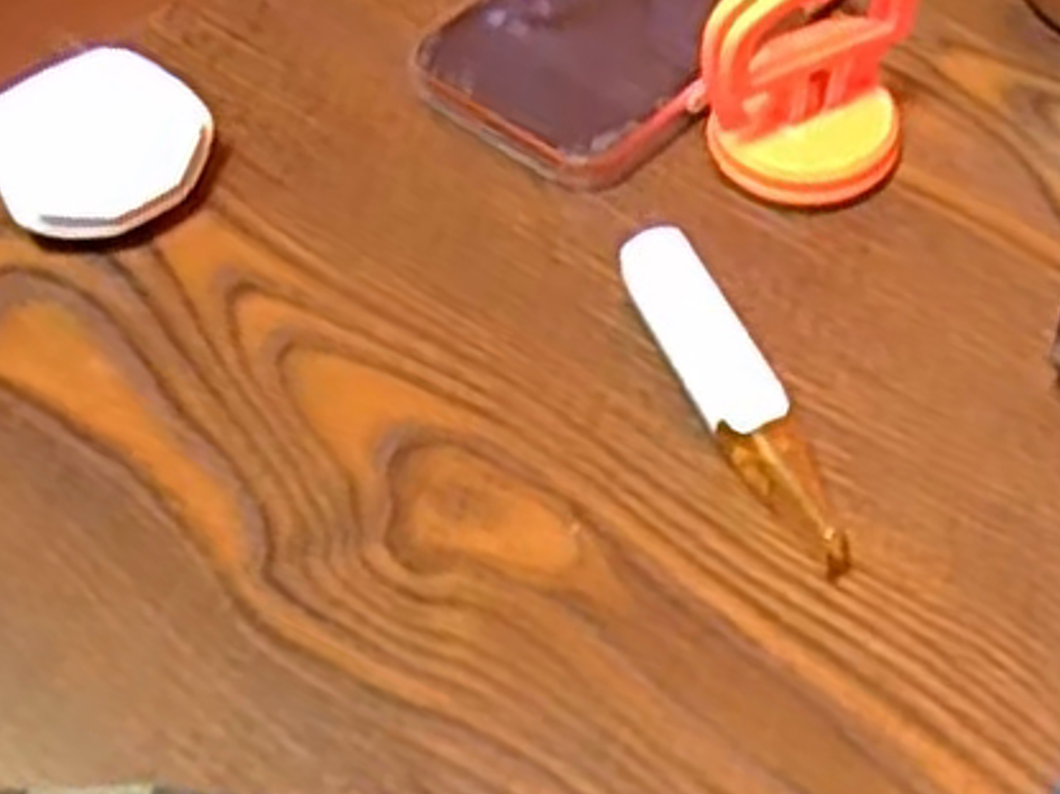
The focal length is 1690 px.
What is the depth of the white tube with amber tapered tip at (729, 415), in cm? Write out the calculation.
Endpoints: (630, 235), (849, 570)
Physical size ≈ 9.9 cm
Size in pixels = √((849 - 630)² + (570 - 235)²) = 400 px
Depth = focal length × physical size / size in pixels = 1690 × 9.9 / 400 = 41.8 cm
